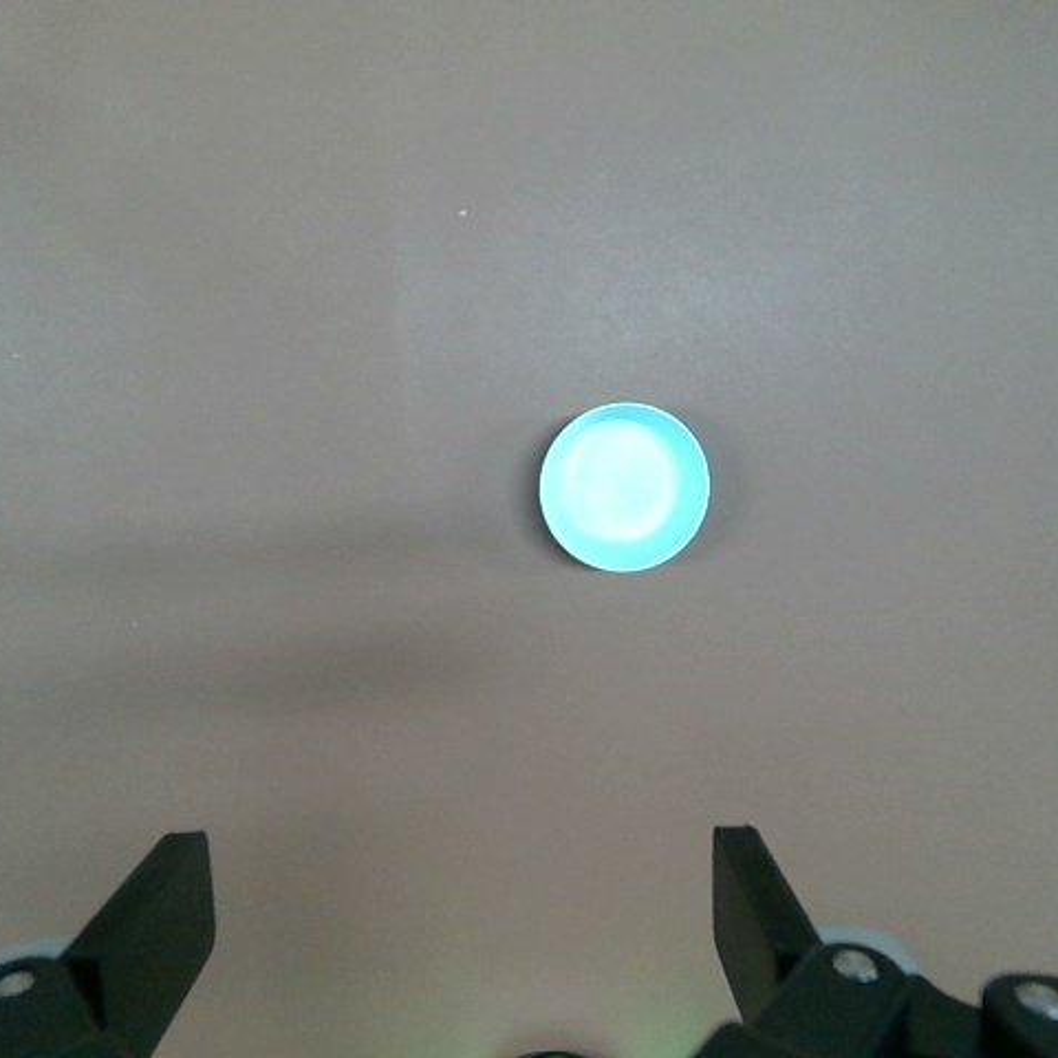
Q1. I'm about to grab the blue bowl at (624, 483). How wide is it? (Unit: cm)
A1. ~12.0 centimetres

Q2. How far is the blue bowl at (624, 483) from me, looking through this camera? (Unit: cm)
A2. ~62.7 centimetres

